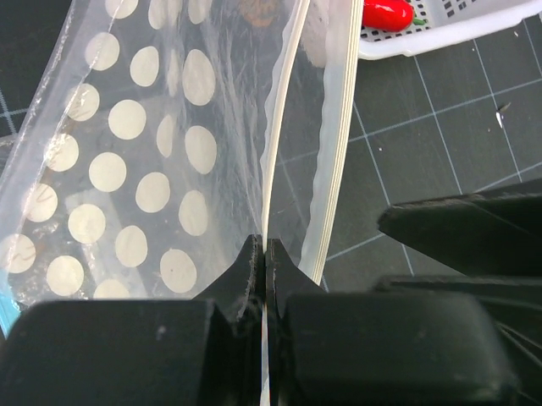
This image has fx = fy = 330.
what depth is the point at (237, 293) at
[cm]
8.5 centimetres

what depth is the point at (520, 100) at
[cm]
44.6 centimetres

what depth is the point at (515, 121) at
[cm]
44.0 centimetres

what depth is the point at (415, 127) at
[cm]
38.8 centimetres

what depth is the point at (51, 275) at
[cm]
25.8 centimetres

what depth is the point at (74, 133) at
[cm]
26.5 centimetres

